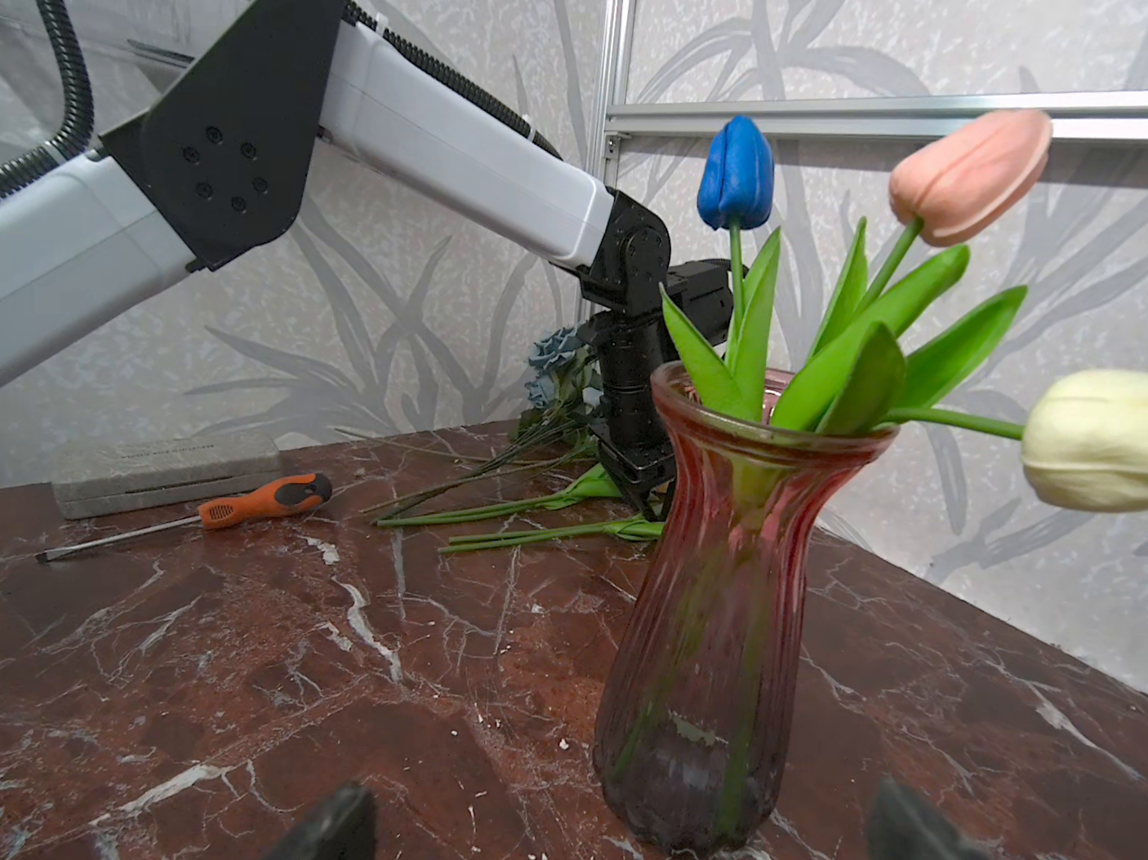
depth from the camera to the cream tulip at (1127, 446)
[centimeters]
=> Around 13.6 centimeters
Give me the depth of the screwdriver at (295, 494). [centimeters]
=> Around 49.6 centimeters
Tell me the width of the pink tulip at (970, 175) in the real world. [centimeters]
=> Around 3.0 centimeters
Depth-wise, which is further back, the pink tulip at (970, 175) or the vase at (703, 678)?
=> The vase
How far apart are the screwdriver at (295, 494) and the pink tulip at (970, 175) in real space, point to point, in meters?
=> Around 0.523 meters
